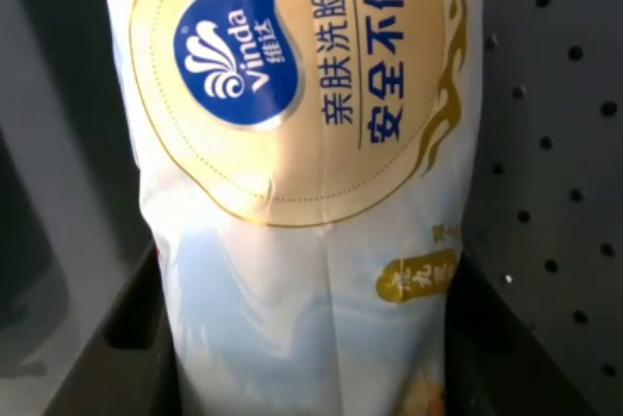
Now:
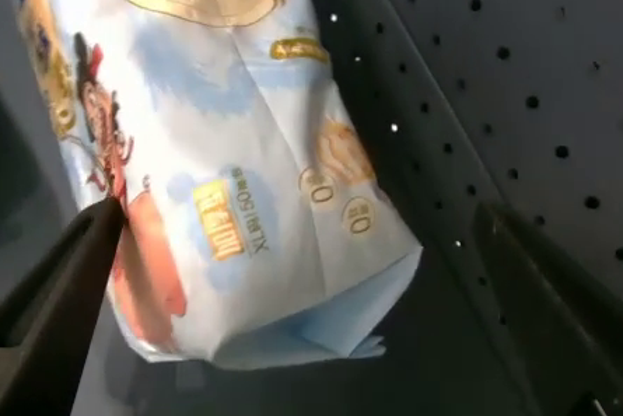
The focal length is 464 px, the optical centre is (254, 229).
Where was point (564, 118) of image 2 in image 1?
[551, 228]
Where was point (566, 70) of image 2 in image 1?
[552, 185]
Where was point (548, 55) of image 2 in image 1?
[535, 168]
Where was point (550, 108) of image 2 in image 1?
[538, 217]
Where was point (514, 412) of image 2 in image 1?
out of view
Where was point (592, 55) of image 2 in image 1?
[576, 175]
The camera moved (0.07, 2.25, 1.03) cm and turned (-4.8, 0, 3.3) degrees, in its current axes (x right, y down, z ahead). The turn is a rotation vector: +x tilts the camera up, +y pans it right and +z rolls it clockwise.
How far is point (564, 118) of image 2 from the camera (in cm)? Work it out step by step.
In image 1: (551, 228)
Lens distortion: small
With the camera's turn undone = (551, 228) rotated by (4.8, 0, -3.3) degrees = (551, 172)
Disparity in y = 172 - 118 = 54 px
Pixels from centre = 172 - 229 = -57 px
Depth = (focal length · move down - pixels from centre · move ahead) / disparity = (464 · 2.25 - (-57) · 1.03) / 54 = (1044 - (-58.71)) / 54 = 1102.71 / 54 = 20.4 cm
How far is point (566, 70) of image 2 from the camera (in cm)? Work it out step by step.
In image 1: (552, 185)
Lens distortion: small
With the camera's turn undone = (552, 185) rotated by (4.8, 0, -3.3) degrees = (552, 128)
Disparity in y = 128 - 70 = 58 px
Pixels from centre = 128 - 229 = -101 px
Depth = (focal length · move down - pixels from centre · move ahead) / disparity = (464 · 2.25 - (-101) · 1.03) / 58 = (1044 - (-104.03)) / 58 = 1148.03 / 58 = 19.8 cm
